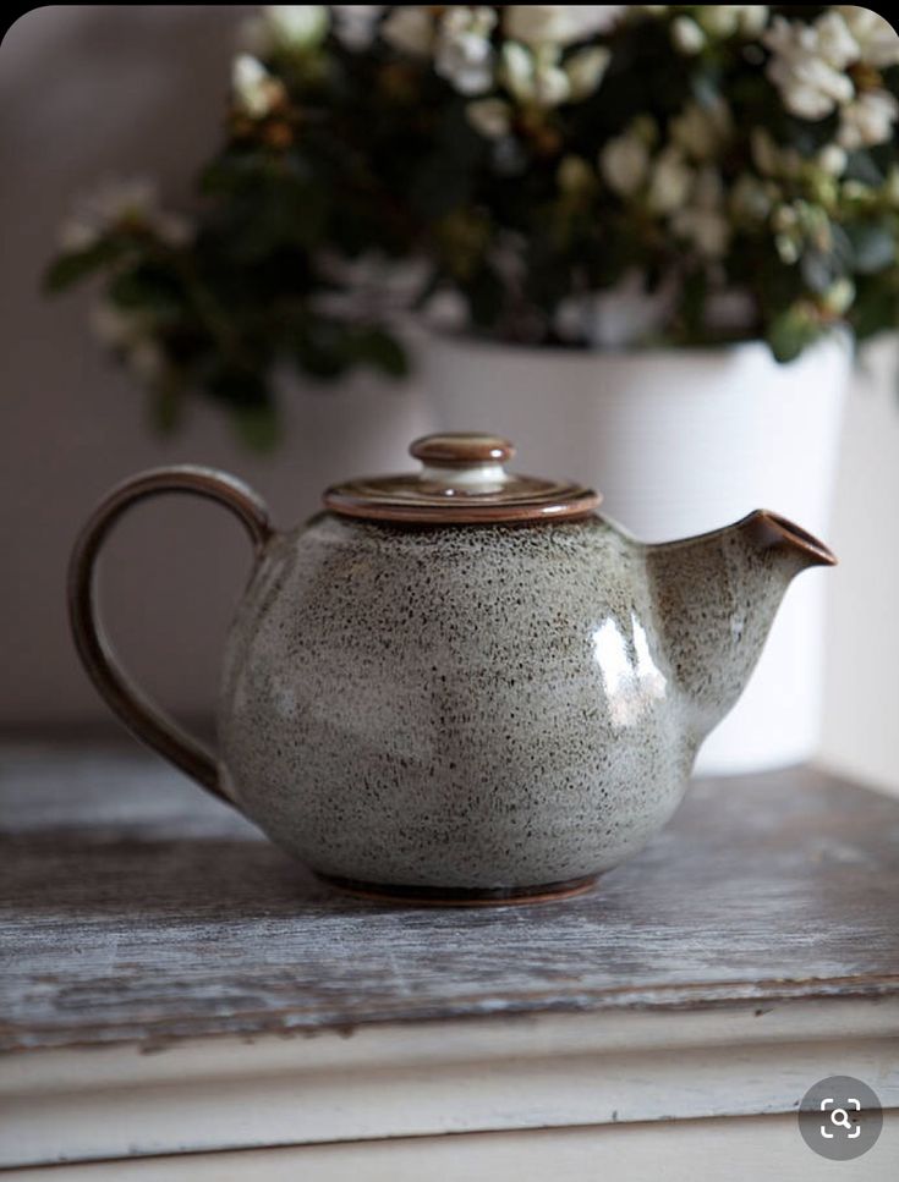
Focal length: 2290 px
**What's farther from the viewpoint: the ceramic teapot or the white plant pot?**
the white plant pot

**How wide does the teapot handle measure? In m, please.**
0.061 meters

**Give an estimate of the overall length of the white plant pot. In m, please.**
0.196 meters

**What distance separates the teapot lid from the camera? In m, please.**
0.682 meters

